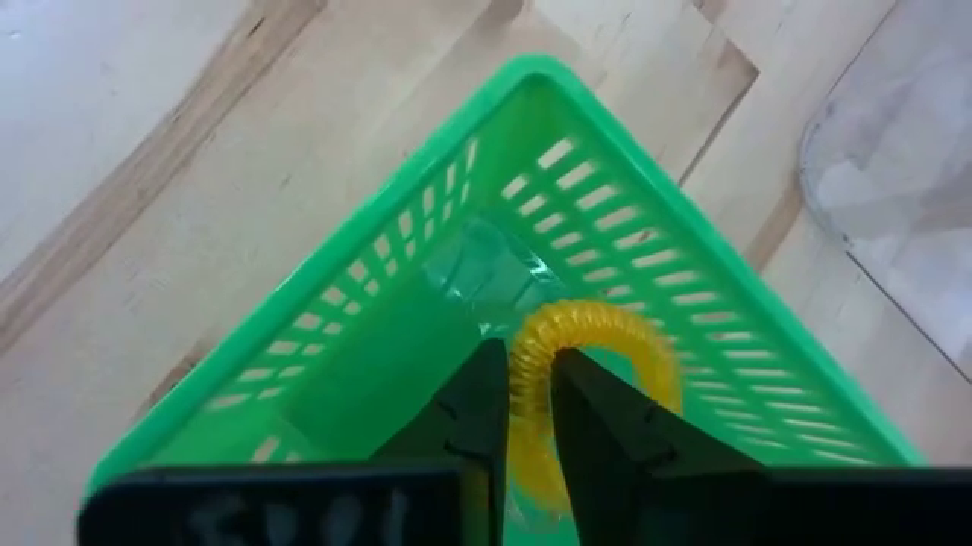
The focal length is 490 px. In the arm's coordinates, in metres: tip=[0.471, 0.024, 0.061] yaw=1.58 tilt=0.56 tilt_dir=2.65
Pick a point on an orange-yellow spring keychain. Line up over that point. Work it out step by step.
Orange-yellow spring keychain: at (579, 323)
Where the gripper would land: (535, 363)
Offset right in the image ~ 0.008 m
Offset up in the image ~ 0.008 m
Image right, in the arm's axes = (cos(yaw), sin(yaw)) = (cos(1.58), sin(1.58)) = (-0.009, 1.000)
Image up, in the arm's axes = (-sin(yaw), cos(yaw)) = (-1.000, -0.009)
Move = offset right * image right + offset up * image up = 0.008 * (-0.009, 1.000) + 0.008 * (-1.000, -0.009) = (-0.008, 0.008) m
Goal = tip + move = (0.471, 0.024) + (-0.008, 0.008) = (0.463, 0.032) m
Length of the move = sqrt((-0.008)**2 + 0.008**2) = 0.011 m
Lined up before moving (within 0.02 m)? 0.011 < 0.02, so yes
